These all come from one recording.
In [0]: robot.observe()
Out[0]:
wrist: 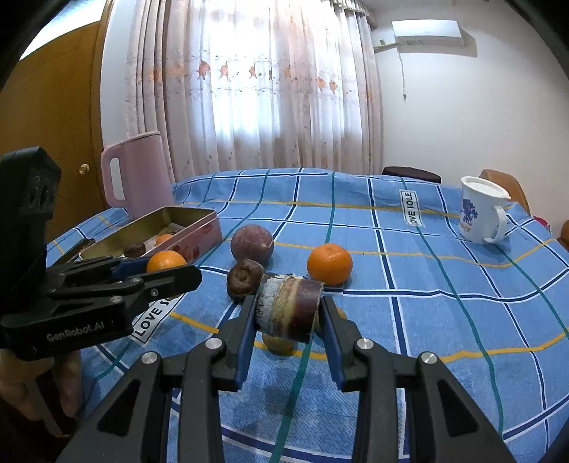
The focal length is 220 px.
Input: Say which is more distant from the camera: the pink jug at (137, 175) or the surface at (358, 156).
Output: the surface at (358, 156)
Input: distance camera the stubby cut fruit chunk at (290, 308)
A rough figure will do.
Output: 98 millimetres
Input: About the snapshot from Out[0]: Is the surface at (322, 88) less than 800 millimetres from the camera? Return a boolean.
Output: false
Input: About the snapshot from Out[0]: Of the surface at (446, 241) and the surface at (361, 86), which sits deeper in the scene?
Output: the surface at (361, 86)
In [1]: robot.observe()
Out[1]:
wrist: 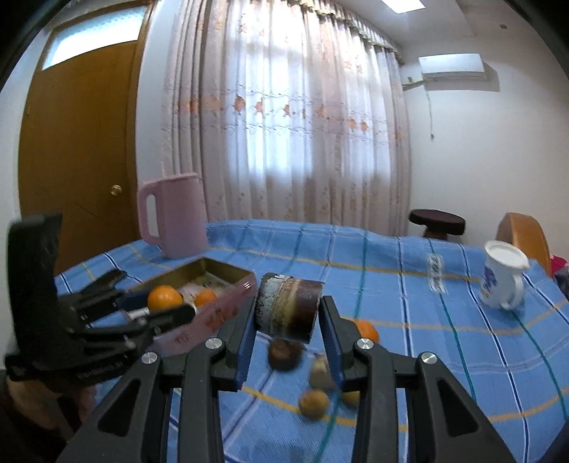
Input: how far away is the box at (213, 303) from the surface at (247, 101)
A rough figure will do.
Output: 1240 millimetres
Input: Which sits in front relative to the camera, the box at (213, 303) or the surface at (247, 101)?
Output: the box at (213, 303)
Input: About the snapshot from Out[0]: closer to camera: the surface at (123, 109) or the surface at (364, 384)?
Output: the surface at (364, 384)
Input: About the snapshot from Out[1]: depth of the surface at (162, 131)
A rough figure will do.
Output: 850 millimetres
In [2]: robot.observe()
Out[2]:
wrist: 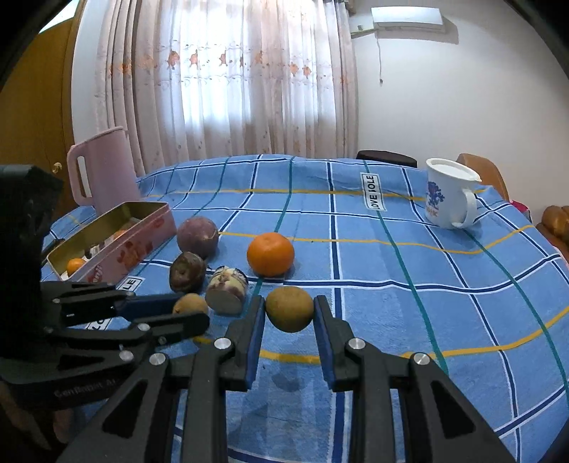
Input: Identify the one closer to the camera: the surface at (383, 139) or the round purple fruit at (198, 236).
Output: the round purple fruit at (198, 236)
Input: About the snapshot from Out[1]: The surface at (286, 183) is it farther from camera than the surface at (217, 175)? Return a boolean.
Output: true
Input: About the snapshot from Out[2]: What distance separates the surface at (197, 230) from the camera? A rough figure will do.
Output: 228 millimetres
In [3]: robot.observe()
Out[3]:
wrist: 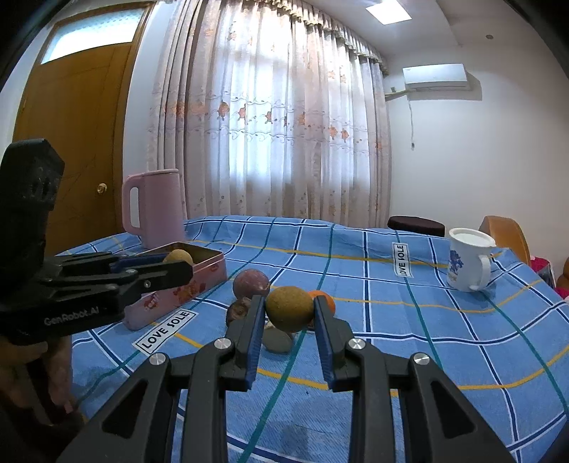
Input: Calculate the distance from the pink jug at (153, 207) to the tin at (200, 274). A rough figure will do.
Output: 331 millimetres
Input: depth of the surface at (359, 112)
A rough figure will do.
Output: 1837 millimetres
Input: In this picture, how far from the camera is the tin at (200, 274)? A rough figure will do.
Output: 313 millimetres
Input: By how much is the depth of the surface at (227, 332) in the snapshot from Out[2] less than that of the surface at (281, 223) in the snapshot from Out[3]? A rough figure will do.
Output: 461 millimetres
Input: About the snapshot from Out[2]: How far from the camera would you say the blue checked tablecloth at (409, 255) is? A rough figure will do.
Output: 228 millimetres
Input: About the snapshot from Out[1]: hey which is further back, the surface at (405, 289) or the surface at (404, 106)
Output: the surface at (404, 106)
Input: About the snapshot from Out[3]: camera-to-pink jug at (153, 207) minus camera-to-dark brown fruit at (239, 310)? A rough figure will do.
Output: 264 millimetres
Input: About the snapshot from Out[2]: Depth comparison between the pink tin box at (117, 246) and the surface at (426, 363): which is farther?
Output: the pink tin box at (117, 246)
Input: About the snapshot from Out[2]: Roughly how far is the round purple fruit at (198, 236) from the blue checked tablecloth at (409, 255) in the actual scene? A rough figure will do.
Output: 242 millimetres
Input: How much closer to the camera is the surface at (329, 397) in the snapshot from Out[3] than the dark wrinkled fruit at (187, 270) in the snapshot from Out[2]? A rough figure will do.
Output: 49 millimetres
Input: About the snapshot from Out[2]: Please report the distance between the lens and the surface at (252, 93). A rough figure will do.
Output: 1220 millimetres
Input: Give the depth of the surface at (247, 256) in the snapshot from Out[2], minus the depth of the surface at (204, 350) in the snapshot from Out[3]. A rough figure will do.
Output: 146 millimetres
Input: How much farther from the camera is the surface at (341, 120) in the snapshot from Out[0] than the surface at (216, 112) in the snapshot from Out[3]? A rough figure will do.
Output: 630 millimetres
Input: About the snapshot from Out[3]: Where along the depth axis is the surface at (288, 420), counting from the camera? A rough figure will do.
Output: 126 millimetres
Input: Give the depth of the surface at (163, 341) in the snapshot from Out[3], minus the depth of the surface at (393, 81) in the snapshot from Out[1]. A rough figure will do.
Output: -1508 millimetres
